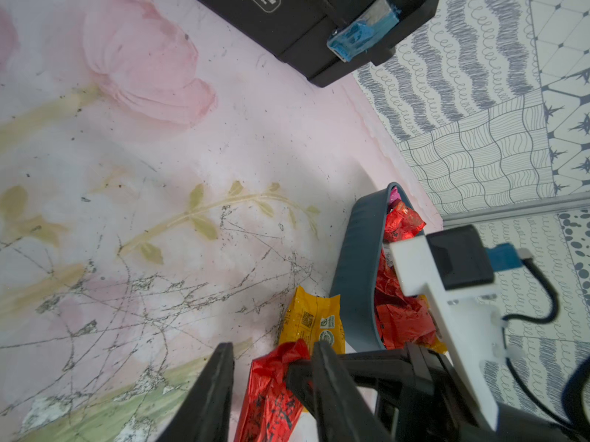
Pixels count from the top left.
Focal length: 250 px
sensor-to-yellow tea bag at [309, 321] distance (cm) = 25.5
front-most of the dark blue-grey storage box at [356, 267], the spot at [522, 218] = dark blue-grey storage box at [356, 267]
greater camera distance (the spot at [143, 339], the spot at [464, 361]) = spot at [143, 339]
